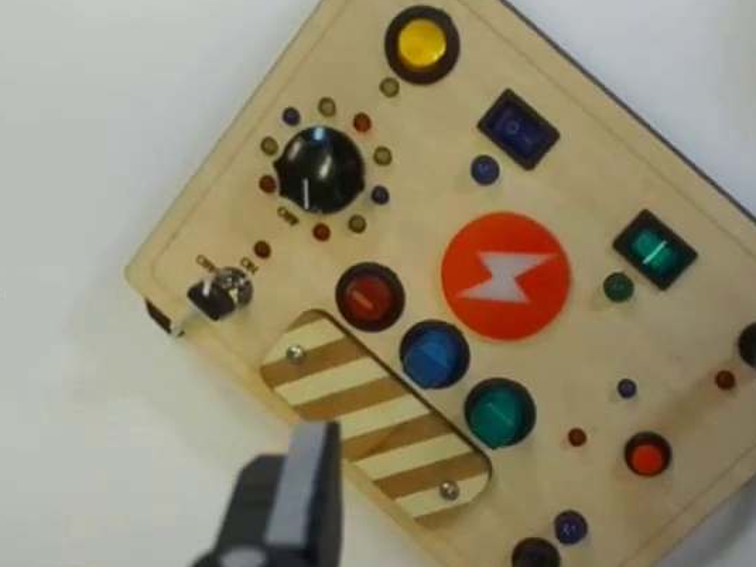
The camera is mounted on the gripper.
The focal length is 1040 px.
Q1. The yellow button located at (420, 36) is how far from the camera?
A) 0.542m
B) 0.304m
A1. B

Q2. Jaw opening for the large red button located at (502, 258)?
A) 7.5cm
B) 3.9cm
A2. B

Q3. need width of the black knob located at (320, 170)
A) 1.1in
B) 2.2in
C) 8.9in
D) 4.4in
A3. A

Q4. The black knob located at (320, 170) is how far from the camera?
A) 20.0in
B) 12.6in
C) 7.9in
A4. B

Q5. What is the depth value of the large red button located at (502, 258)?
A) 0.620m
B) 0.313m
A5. B

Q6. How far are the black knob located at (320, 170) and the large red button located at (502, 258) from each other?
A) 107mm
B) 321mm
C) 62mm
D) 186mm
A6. C

